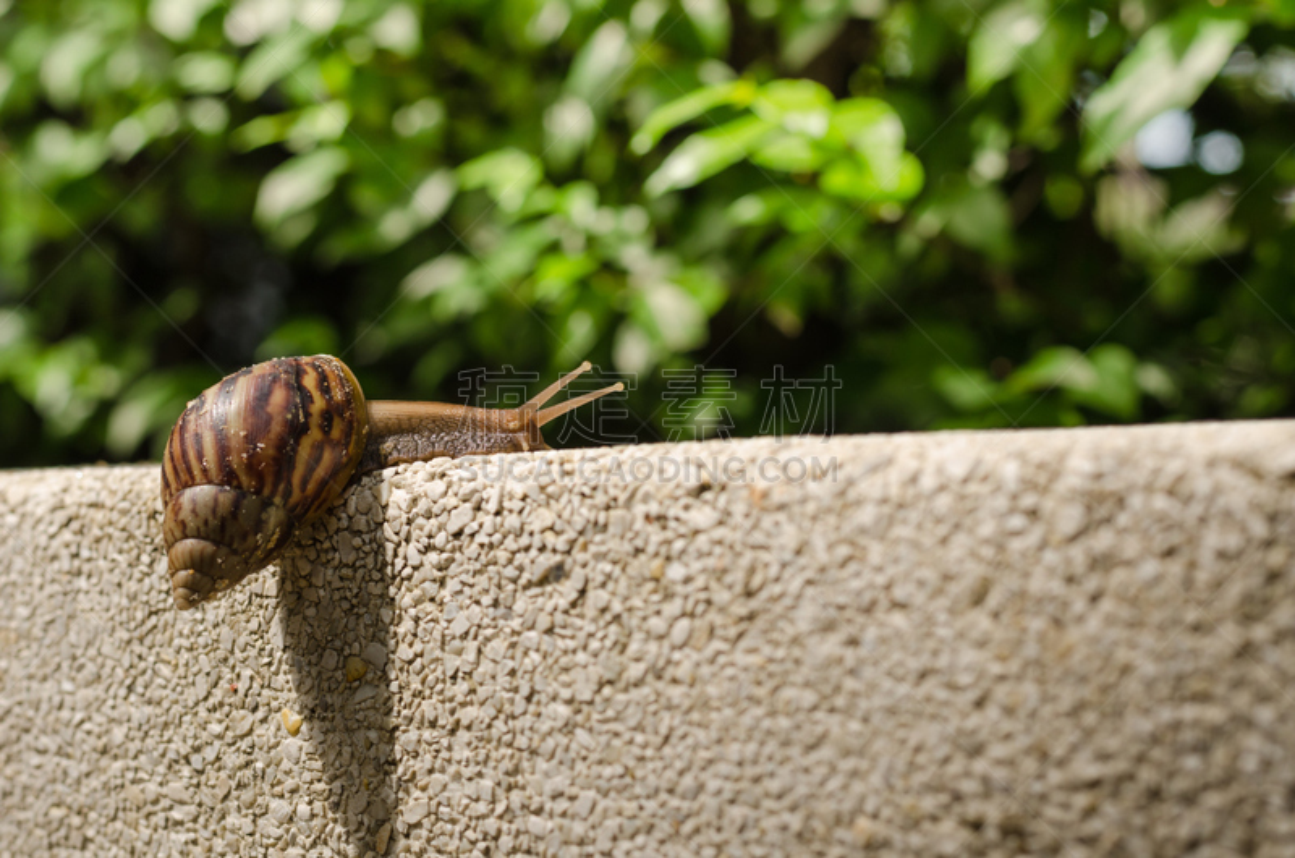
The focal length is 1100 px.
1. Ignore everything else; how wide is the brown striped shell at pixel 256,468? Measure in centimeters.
4.0 cm, roughly.
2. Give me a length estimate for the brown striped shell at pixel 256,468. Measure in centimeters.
Somewhere around 6.7 cm.
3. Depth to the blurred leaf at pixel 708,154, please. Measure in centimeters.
It's about 33.9 cm away.
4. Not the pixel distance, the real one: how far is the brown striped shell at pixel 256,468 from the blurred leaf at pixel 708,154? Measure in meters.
Around 0.165 m.
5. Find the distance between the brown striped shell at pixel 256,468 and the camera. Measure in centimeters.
Somewhere near 26.0 cm.
